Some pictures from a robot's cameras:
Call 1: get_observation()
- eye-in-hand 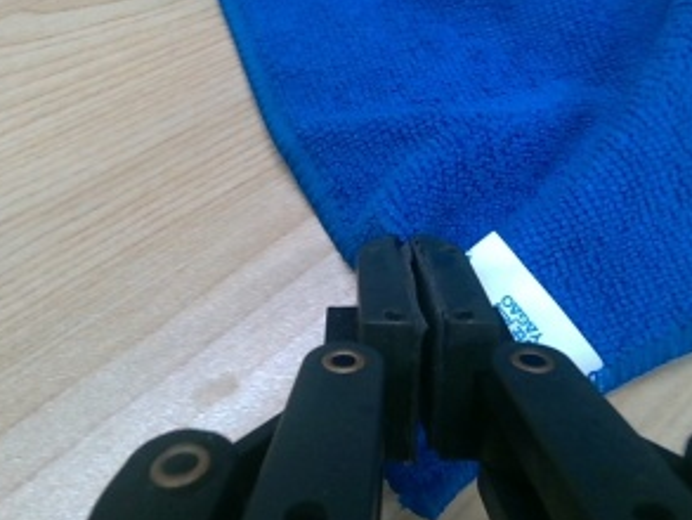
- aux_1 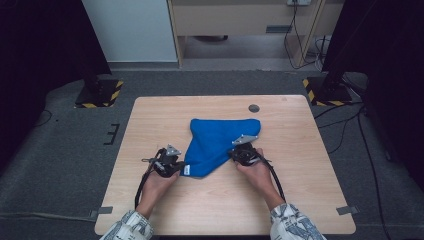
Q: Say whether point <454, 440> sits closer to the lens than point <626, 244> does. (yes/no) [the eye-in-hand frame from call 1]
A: yes
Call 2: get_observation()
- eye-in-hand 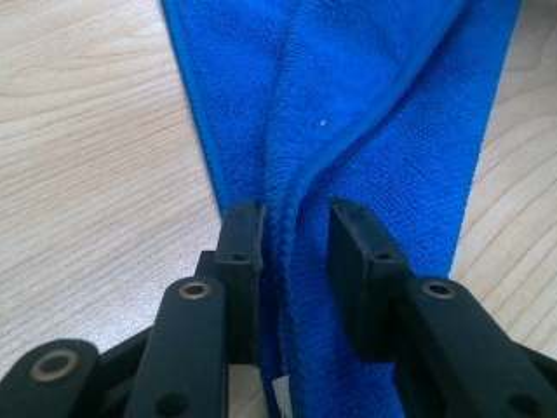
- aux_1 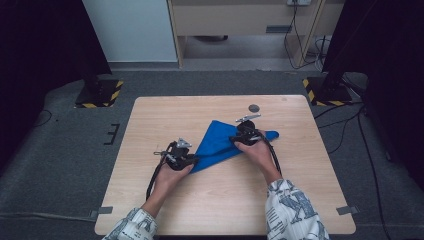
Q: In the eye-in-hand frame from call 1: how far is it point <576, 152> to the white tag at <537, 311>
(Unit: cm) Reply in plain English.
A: Going straight from point <576, 152> to the white tag at <537, 311> covers 4.1 cm.
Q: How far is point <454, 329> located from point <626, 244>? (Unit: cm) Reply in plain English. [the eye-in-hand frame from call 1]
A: distance from point <454, 329> to point <626, 244> is roughly 4.8 cm
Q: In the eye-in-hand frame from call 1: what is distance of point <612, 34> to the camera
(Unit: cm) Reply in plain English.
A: The range from the camera to point <612, 34> is 14.6 cm.
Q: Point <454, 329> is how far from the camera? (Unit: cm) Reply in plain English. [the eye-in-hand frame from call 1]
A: Along the camera's viewing axis, point <454, 329> is 7.5 cm out.
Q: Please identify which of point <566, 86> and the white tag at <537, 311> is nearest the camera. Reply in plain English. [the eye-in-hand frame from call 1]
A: Of point <566, 86> and the white tag at <537, 311>, the lower depth value goes to the white tag at <537, 311>.
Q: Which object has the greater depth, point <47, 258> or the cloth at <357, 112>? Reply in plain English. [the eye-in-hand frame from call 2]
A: Out of point <47, 258> and the cloth at <357, 112>, the one further from the camera is the cloth at <357, 112>.
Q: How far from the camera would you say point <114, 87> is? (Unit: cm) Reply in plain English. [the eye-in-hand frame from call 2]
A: The z-distance from the camera to point <114, 87> is 13.6 cm.
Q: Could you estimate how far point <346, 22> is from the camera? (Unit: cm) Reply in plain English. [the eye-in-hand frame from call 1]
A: The estimated depth of point <346, 22> from the camera is 14.2 cm.
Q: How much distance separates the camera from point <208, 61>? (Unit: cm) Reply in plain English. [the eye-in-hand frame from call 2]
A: Point <208, 61> sits 14.1 cm from the camera.
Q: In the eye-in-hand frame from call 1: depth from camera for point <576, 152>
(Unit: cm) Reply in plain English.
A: The camera is separated from point <576, 152> by 11.3 cm.
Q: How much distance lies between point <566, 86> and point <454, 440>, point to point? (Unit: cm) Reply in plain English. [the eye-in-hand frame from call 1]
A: Straight-line distance, point <566, 86> to point <454, 440>: 9.9 cm.
